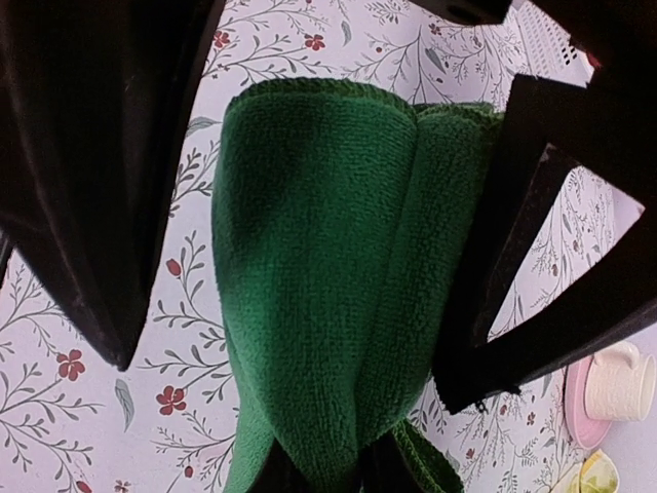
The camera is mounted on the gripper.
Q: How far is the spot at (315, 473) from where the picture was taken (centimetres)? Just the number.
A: 6.0
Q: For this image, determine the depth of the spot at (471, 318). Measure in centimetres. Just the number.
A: 7.2
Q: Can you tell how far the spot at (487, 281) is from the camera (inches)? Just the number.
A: 2.8
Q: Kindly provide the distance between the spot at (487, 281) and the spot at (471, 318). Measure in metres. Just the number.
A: 0.009
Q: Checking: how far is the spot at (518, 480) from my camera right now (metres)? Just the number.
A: 0.289
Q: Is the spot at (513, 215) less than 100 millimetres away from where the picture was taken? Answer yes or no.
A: yes
